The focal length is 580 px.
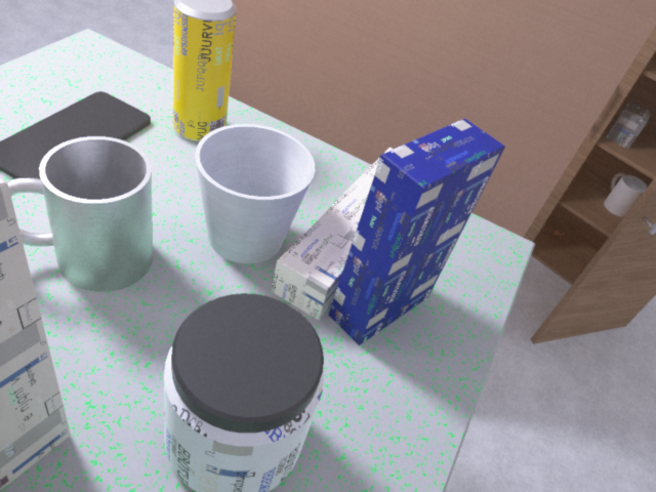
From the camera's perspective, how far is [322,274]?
0.435 metres

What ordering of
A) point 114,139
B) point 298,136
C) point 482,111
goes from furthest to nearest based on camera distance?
1. point 482,111
2. point 298,136
3. point 114,139

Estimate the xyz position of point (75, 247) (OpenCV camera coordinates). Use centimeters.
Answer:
(-17.4, 0.1, 39.7)

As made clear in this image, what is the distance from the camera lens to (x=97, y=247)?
0.396 meters

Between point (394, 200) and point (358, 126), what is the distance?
0.528m

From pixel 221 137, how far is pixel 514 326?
1.117m

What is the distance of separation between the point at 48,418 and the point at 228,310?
118 millimetres

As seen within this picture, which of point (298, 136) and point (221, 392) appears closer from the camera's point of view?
point (221, 392)

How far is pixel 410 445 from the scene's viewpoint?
39.4 cm

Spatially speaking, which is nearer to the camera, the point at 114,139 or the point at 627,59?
the point at 114,139

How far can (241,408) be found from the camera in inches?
11.05

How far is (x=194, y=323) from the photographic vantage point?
30.9 cm

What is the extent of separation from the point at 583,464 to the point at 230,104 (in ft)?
3.357

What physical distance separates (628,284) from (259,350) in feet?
3.979

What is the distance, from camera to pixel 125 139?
0.554m

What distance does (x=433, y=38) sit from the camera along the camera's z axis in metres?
0.730

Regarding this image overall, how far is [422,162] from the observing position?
1.138 ft

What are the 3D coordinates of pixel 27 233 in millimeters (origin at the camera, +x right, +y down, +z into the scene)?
(-218, -9, 418)

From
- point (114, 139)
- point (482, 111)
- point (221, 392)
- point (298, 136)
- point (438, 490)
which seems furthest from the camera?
point (482, 111)

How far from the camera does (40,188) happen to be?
0.387 m

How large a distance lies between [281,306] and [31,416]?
0.145m

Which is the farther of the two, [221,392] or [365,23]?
[365,23]

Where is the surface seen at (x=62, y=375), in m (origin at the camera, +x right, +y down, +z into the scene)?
(-0.175, 0.085, 0.378)
